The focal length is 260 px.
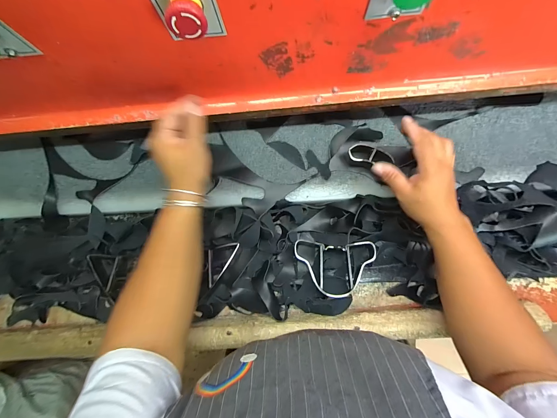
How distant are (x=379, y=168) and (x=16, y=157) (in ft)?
2.132

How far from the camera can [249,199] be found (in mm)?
464

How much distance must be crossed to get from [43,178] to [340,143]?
21.44 inches

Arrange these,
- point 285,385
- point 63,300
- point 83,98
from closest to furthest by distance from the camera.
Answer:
point 285,385, point 83,98, point 63,300

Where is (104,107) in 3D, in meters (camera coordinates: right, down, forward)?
(-0.272, -0.158, 0.410)

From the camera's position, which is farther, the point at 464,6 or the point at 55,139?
the point at 55,139

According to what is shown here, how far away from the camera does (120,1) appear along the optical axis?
0.249 m

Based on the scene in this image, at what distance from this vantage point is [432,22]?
29.7 cm

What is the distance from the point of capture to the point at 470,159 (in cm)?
45.2

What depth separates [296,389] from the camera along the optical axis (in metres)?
0.214

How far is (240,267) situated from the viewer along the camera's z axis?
0.477 metres

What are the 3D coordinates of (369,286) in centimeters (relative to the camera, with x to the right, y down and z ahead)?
(15.6, 13.2, 44.9)

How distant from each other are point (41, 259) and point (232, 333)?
1.177 ft

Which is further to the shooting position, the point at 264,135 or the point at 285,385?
the point at 264,135

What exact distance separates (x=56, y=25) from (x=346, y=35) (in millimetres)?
316

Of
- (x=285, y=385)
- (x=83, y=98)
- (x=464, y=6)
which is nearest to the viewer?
(x=285, y=385)

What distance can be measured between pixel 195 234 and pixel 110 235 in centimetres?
20.0

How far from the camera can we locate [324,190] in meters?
0.458

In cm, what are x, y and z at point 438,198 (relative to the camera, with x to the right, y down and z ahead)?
(20.6, -1.4, 33.7)

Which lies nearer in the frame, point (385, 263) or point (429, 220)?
point (429, 220)

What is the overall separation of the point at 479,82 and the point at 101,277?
0.678 metres

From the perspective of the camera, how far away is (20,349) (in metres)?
0.406

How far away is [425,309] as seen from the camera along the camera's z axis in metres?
0.415
